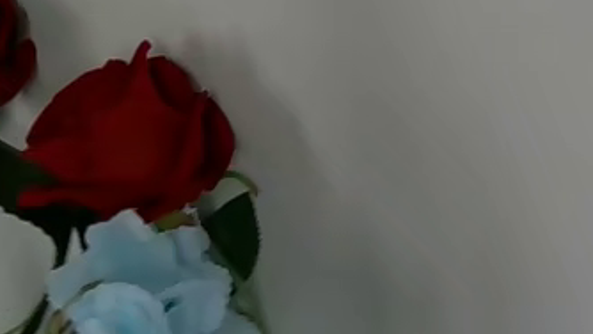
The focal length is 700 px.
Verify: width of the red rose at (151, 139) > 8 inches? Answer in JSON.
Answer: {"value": false}
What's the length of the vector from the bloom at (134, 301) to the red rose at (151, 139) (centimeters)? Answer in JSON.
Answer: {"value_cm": 6.2}
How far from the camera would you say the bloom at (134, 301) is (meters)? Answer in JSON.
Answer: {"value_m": 0.256}
